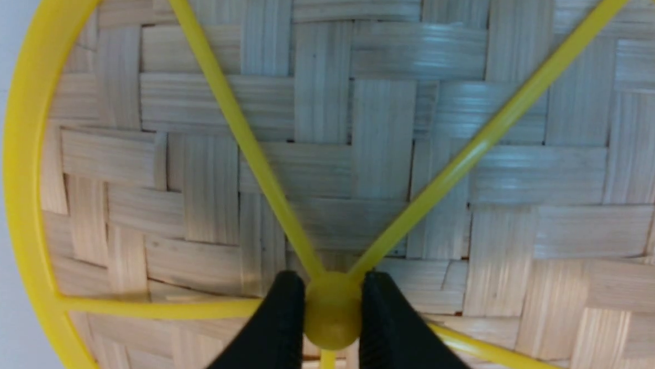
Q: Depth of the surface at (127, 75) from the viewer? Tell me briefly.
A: It's about 0.119 m away.
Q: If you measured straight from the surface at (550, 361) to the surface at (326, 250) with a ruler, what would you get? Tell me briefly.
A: About 0.059 m, straight-line.
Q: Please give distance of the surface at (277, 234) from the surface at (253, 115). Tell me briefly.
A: Somewhere around 0.028 m.
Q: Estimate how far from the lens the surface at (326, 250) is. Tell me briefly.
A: Its depth is about 0.116 m.
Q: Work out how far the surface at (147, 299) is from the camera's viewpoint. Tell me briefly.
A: About 0.130 m from the camera.
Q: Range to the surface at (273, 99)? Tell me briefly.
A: Its depth is about 0.115 m.
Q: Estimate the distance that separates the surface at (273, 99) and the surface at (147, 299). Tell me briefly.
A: 0.062 m or so.
